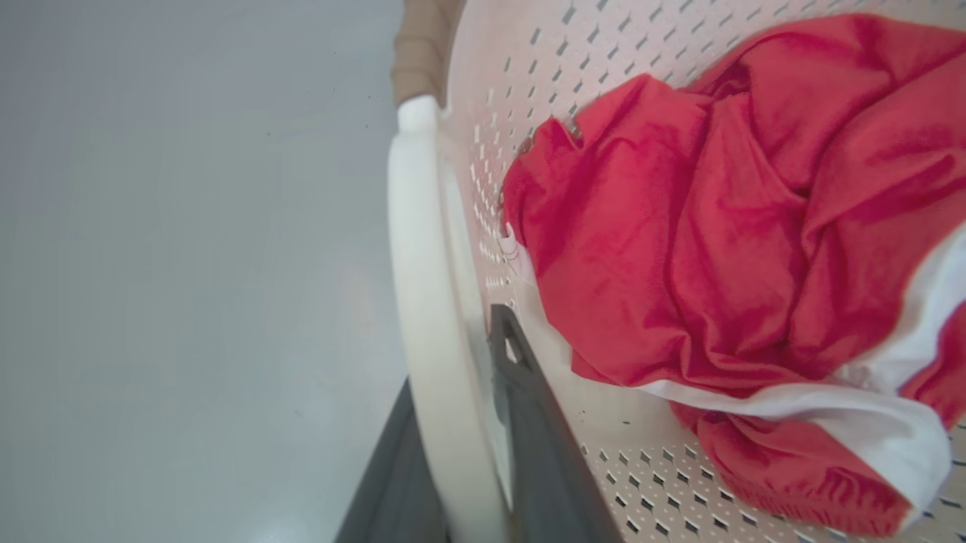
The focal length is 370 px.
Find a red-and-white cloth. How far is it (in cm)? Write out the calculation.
Location: (739, 219)
Opposite edges: (735, 50), (735, 492)
Span in the image = 492 - 50 = 442 px
Actual span ≈ 19.6 cm
Depth = focal length · actual span / span in the image = 370 · 19.6 / 442 = 16.4 cm
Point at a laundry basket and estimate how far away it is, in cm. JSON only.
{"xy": [504, 61], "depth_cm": 12.7}
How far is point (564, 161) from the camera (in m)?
0.19
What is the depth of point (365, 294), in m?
0.23
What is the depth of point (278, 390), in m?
0.22
